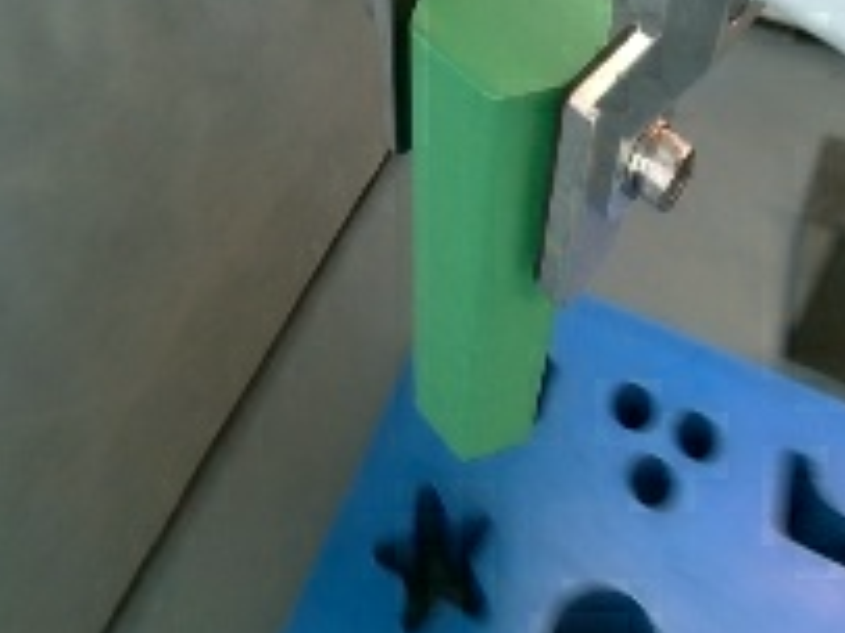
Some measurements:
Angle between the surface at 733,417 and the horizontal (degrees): 0
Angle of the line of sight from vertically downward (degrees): 40
